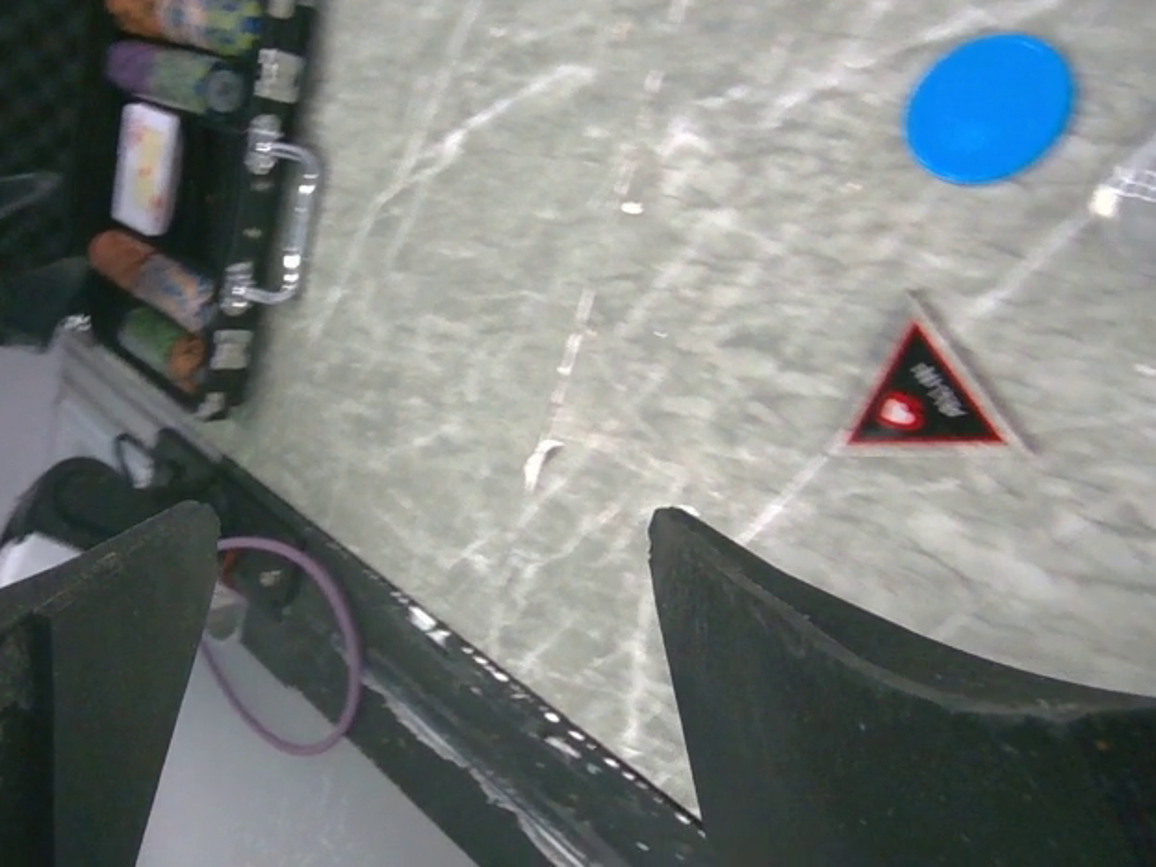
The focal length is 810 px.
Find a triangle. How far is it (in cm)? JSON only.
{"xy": [928, 407], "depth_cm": 29.9}
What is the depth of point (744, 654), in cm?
9.7
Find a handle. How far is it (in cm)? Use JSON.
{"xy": [268, 151], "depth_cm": 50.9}
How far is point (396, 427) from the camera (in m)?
0.492
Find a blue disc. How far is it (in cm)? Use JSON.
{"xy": [988, 110], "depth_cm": 27.8}
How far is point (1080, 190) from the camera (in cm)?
26.6
